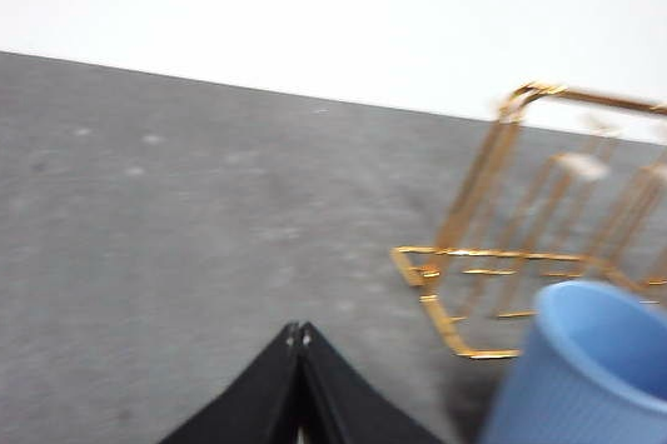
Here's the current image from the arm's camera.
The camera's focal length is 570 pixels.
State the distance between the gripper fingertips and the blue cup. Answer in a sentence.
The blue cup lies roughly 6.5 inches from the fingertips.
